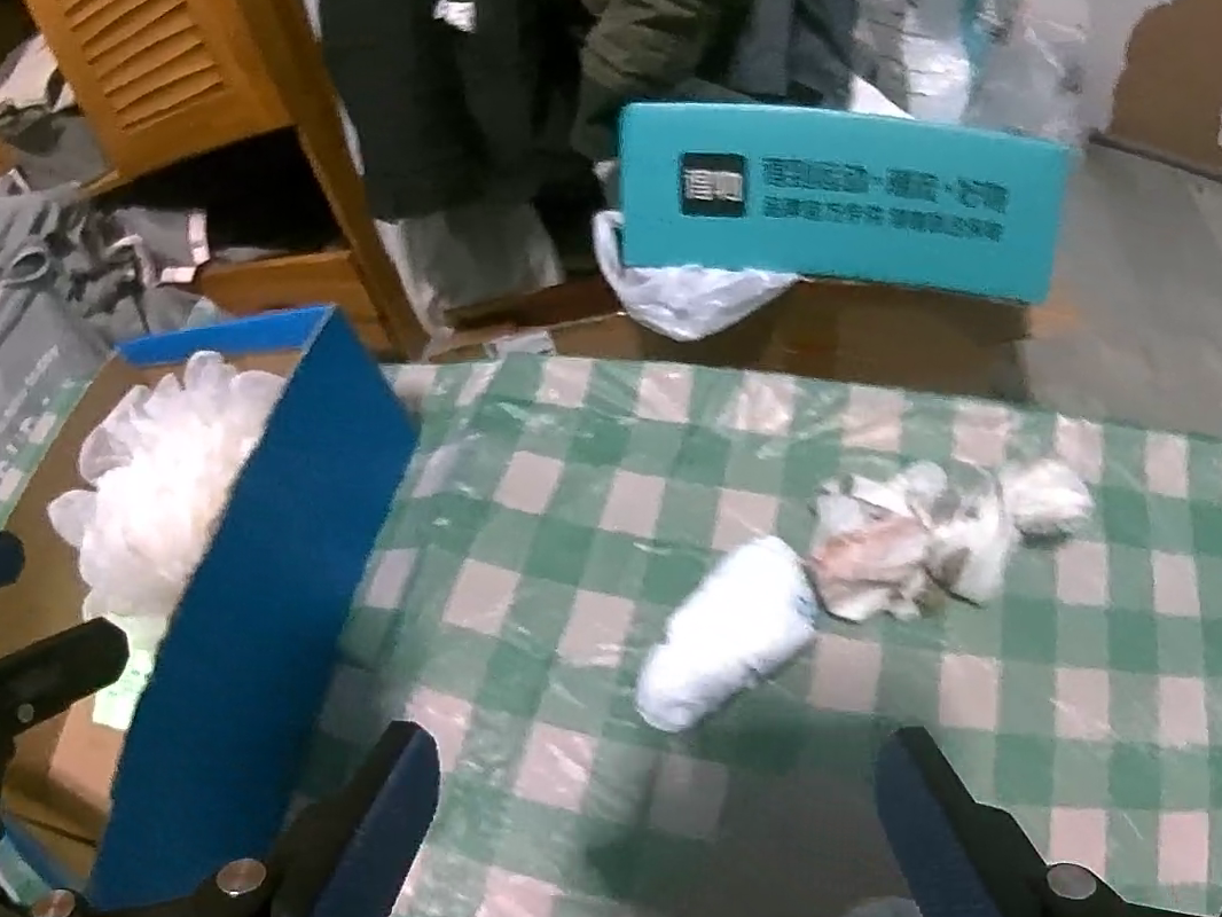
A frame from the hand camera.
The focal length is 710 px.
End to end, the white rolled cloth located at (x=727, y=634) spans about 0.09 m.
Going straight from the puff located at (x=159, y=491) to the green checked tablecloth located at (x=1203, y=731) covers 0.52 m.
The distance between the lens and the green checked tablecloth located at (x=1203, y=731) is 0.27 m.
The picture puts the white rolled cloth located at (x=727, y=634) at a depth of 0.29 m.
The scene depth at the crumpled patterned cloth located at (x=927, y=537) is 0.30 m.
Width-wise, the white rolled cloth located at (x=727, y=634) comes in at 0.05 m.
